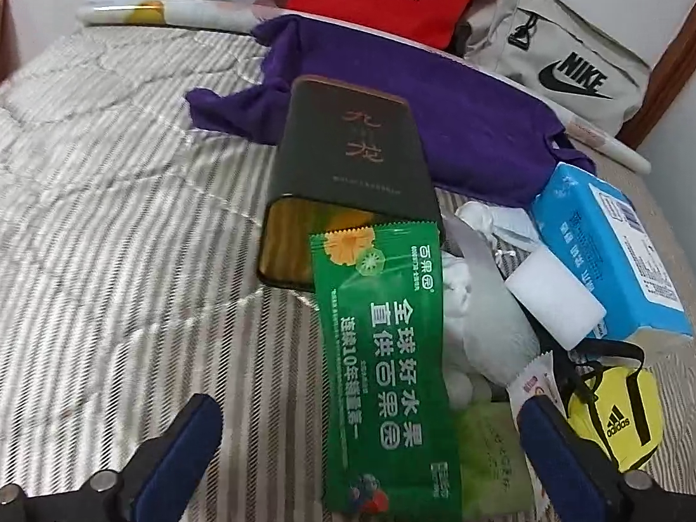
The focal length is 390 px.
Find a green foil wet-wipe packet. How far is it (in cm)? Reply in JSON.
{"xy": [390, 447], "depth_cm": 14.3}
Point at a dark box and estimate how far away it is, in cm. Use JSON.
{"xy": [351, 166], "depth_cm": 16.9}
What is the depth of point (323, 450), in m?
0.160
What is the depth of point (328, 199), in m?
0.153
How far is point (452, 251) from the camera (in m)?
0.174
